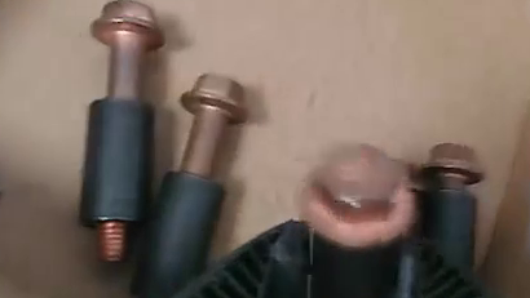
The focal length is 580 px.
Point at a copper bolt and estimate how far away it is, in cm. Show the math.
Location: (215, 101)
Opposite edges: (212, 171), (214, 74)
Span in the image = sqrt((214 - 212)^2 + (171 - 74)^2) = 97 px
Physical span ≈ 2.9 cm
Depth = focal length * physical span / span in the image = 580 * 2.9 / 97 = 17.3 cm
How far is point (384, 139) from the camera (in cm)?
20.2
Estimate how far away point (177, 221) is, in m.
0.16
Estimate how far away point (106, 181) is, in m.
0.16
